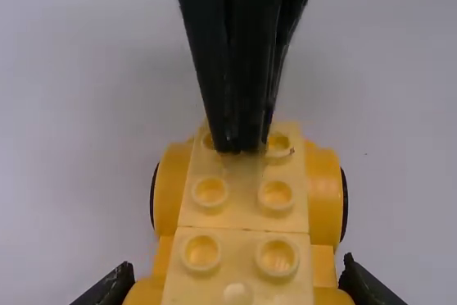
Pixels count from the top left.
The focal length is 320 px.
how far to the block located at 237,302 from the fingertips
30 millimetres
